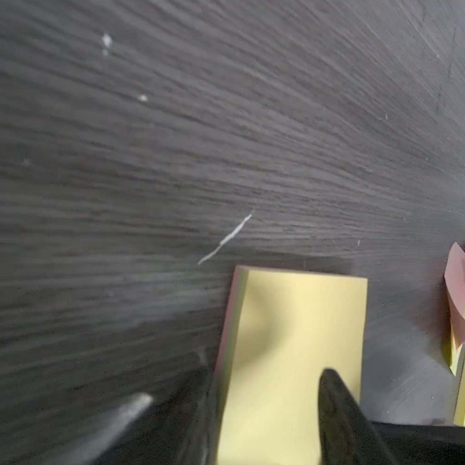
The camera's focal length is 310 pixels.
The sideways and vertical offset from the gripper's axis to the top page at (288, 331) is 0.009 m right and 0.007 m up.
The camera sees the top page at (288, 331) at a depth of 0.106 m.
